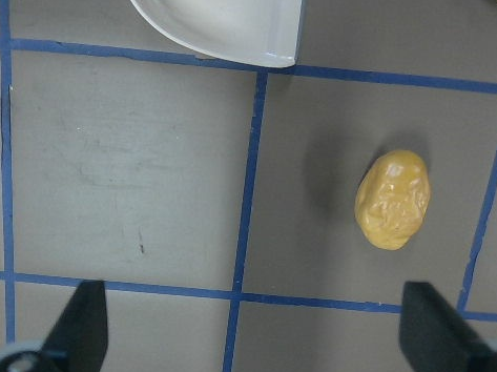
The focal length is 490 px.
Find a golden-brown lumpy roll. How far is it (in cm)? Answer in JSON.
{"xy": [391, 199], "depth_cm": 44.1}
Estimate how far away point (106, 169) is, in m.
0.475
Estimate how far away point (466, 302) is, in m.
0.503
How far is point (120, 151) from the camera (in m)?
0.472
